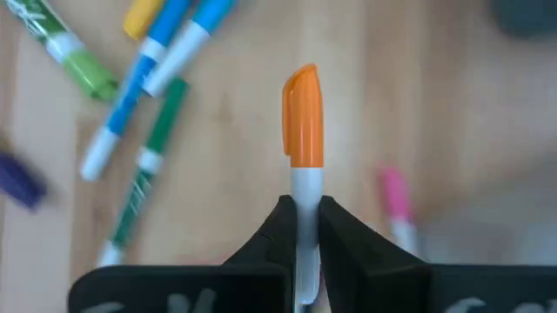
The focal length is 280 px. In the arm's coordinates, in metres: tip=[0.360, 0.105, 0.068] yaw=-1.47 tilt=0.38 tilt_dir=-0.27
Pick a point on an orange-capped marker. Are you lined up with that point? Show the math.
Orange-capped marker: at (303, 130)
Going straight down, the gripper lands at: (278, 185)
Offset right in the image ≈ -0.003 m
Offset up in the image ≈ 0.028 m
Image right, in the arm's axes = (cos(yaw), sin(yaw)) = (cos(-1.47), sin(-1.47)) = (0.101, -0.995)
Image up, in the arm's axes = (-sin(yaw), cos(yaw)) = (0.995, 0.101)
Move = offset right · image right + offset up · image up = -0.003 · (0.101, -0.995) + 0.028 · (0.995, 0.101) = (0.028, 0.006) m
Goal = tip + move = (0.360, 0.105) + (0.028, 0.006) = (0.388, 0.111) m
Length of the move = √(0.028² + 0.006²) = 0.029 m
Lined up (within 0.02 m)? 0.029 ≥ 0.02, so no
